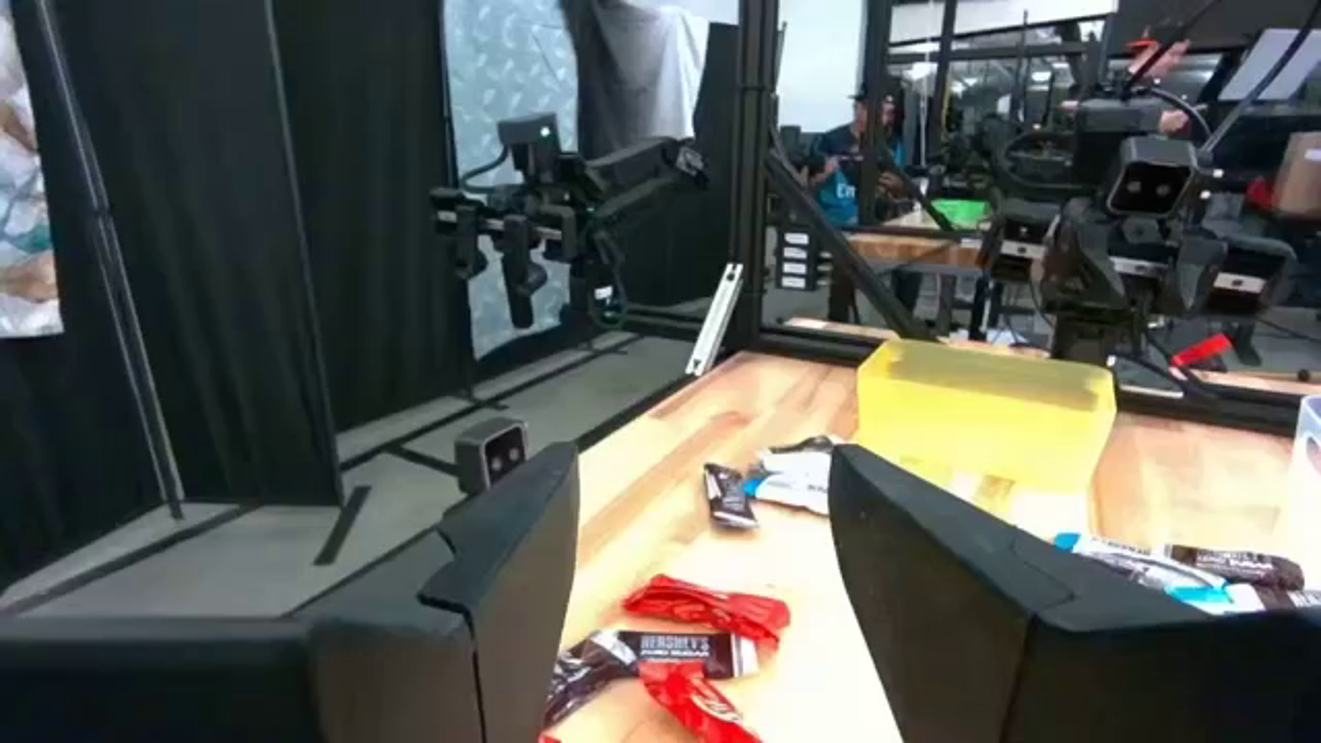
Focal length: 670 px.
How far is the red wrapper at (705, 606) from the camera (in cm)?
35.9
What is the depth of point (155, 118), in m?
1.738
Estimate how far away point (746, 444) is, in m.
0.578
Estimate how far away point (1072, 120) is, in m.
0.536
